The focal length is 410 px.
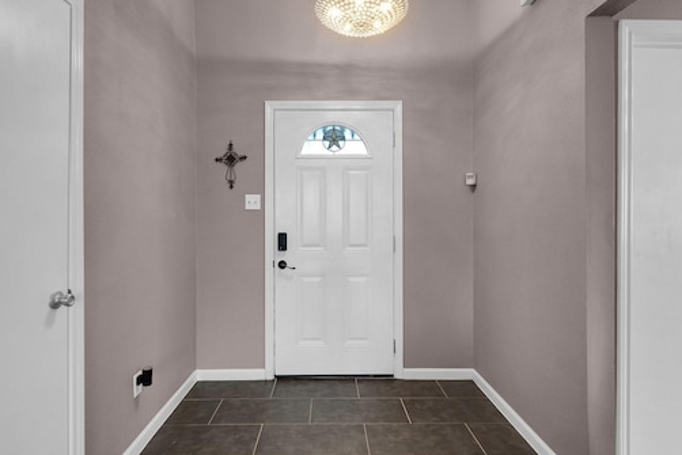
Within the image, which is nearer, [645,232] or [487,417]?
[645,232]

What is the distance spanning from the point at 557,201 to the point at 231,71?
7.76 ft

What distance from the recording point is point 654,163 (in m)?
1.91

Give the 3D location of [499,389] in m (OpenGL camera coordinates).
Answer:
(1.00, -1.02, -2.67)

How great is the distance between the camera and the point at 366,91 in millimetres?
3075

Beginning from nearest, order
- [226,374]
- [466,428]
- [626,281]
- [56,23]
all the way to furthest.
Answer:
[56,23] < [626,281] < [466,428] < [226,374]

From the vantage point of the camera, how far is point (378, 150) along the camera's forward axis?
311 centimetres

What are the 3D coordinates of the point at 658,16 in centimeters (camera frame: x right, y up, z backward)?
(136, 91, -180)

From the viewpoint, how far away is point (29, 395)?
1.31m

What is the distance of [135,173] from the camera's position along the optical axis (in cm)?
204

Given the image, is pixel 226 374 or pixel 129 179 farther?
pixel 226 374

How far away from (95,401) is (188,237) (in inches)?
52.3

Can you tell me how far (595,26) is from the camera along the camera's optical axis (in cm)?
170

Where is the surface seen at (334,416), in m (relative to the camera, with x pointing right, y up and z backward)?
(-0.04, -1.13, -2.50)

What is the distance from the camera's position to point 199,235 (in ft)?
9.97

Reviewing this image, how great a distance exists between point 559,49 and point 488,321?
173cm

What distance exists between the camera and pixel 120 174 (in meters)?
1.89

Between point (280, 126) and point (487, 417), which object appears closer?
point (487, 417)

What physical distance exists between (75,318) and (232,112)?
6.35ft

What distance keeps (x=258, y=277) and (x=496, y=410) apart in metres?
1.82

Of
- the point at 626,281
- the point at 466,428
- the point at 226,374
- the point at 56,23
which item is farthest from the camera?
the point at 226,374

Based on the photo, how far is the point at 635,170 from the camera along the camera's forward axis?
1.91 metres

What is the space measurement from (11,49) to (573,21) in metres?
2.10
